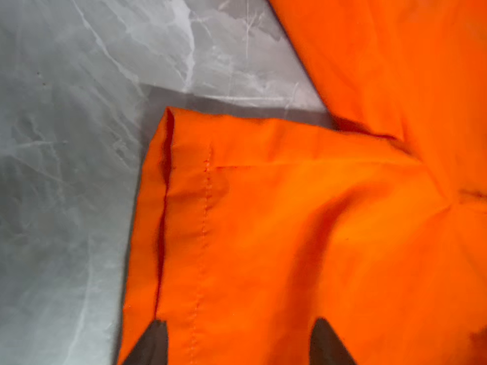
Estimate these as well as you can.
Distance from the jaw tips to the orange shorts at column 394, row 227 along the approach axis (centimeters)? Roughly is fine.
around 13 cm
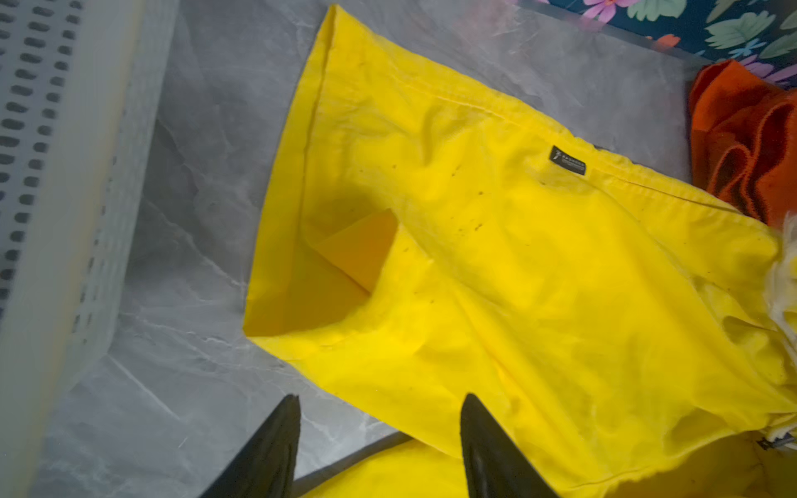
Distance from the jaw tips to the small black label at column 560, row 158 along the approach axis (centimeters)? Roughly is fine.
around 21 cm
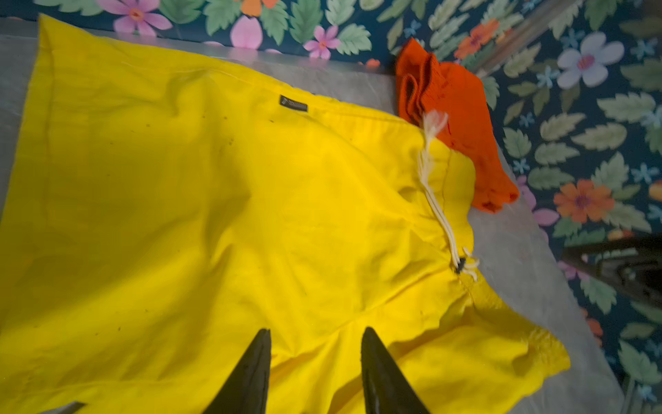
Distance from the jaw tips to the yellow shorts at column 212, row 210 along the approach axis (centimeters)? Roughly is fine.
around 14 cm
